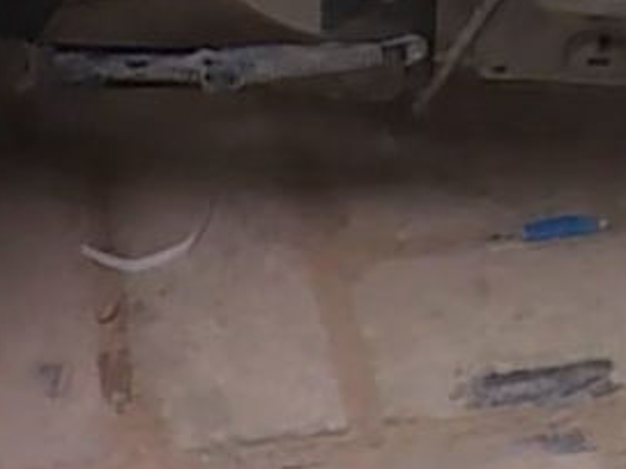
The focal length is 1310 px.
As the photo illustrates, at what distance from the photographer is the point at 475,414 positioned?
55.5cm

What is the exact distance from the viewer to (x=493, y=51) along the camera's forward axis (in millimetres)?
570

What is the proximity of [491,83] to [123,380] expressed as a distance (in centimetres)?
21.3

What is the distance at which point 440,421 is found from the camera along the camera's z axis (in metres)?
0.551

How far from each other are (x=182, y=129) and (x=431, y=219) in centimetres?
13.2

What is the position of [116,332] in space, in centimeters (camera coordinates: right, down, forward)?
(-8.6, 4.3, 56.9)

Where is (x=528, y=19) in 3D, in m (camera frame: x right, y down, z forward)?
(0.088, -0.089, 0.541)

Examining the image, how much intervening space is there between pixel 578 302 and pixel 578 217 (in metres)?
0.051

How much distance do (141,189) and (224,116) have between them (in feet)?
0.182

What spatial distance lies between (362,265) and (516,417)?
10.0 centimetres

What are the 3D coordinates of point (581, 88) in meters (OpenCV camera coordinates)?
(0.124, -0.068, 0.613)

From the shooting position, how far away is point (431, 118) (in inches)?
24.66

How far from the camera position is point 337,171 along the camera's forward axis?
64.0 centimetres

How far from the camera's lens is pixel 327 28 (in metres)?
0.574

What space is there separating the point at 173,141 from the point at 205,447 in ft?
0.579

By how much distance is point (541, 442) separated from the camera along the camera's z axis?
54.6cm

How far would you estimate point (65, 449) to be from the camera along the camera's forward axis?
0.533 m

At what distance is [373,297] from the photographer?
587 millimetres
